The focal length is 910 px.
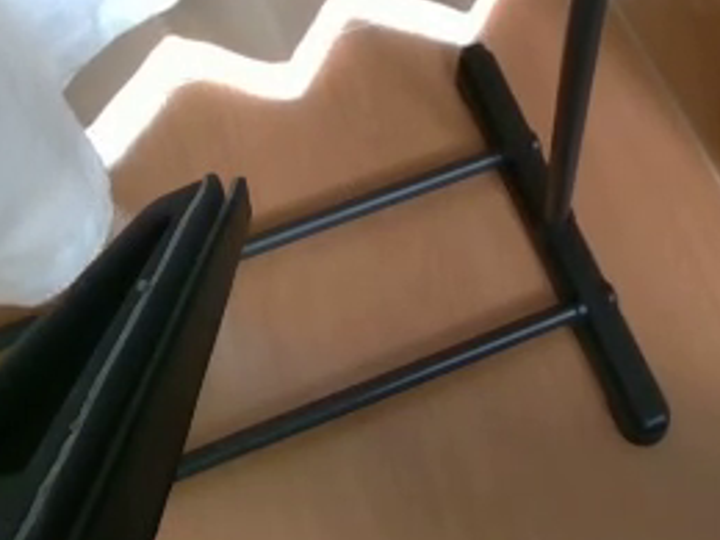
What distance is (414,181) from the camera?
84.0 centimetres

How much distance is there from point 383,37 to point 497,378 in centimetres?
37.9

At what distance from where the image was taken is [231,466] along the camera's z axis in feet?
2.528

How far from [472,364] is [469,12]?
365 mm

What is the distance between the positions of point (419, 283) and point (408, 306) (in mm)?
23

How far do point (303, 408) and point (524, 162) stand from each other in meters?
0.292

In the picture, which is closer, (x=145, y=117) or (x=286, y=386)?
(x=286, y=386)

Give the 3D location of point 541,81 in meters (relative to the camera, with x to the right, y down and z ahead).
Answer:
(0.184, -0.189, 0.892)

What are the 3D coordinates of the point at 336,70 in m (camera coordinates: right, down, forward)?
(-0.019, -0.201, 0.927)

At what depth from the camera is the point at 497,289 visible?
804 mm

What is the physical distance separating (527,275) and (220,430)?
292mm

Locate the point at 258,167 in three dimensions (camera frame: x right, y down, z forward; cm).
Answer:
(-9.0, -9.8, 88.7)

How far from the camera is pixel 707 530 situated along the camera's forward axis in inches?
27.42

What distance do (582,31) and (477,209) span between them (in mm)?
312

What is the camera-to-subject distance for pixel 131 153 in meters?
0.914

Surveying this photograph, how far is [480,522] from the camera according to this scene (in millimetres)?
724

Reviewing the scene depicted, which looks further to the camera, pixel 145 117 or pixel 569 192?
pixel 145 117

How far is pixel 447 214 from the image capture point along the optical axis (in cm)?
84.2

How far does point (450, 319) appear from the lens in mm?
797

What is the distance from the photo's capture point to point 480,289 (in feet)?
2.644

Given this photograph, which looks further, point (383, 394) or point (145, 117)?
point (145, 117)
